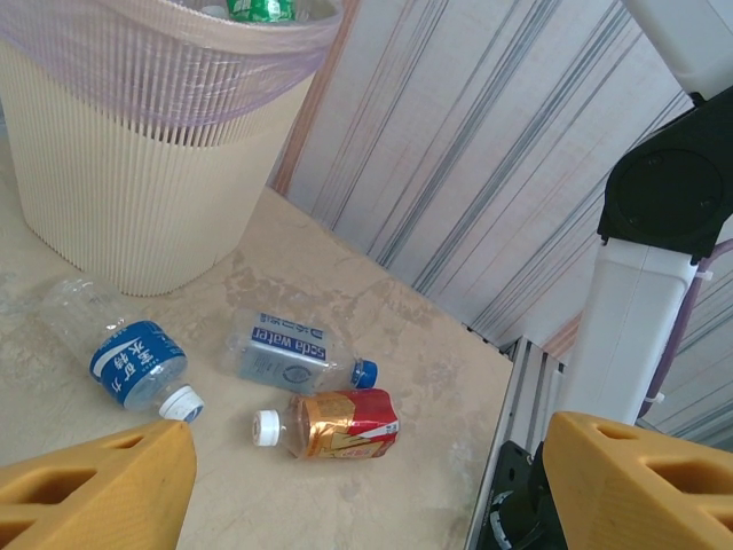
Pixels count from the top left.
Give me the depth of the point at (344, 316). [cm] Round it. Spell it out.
fifty-eight centimetres
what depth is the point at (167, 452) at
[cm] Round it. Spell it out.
eight centimetres
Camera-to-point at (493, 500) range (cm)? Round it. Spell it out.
forty-seven centimetres
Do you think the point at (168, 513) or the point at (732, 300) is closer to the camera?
the point at (168, 513)
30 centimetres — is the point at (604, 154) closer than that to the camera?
no
